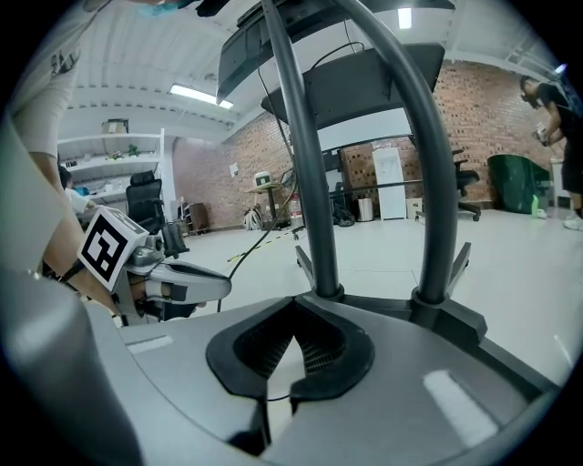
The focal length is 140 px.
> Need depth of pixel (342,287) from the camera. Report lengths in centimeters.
The camera is 26.3cm from pixel (342,287).
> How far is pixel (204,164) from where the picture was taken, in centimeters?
Close to 370.4cm.
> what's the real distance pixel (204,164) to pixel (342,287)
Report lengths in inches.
roughly 199.9in
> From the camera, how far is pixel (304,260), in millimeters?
Estimated at 504mm.
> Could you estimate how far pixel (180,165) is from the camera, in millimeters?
Roughly 4663mm from the viewpoint.
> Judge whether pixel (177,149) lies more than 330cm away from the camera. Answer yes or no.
Yes
